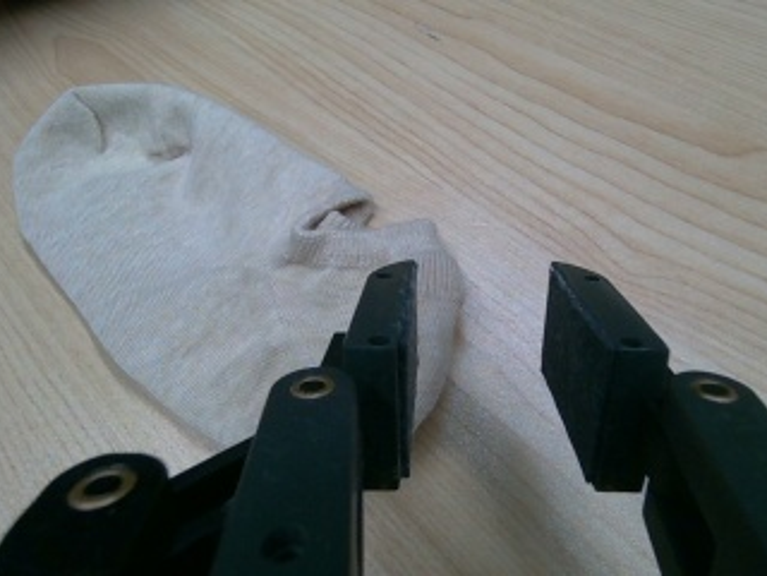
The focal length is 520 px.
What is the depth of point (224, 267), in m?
0.157
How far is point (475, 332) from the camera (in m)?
0.142
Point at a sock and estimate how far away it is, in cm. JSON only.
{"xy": [202, 241], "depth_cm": 16.4}
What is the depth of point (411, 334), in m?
0.086
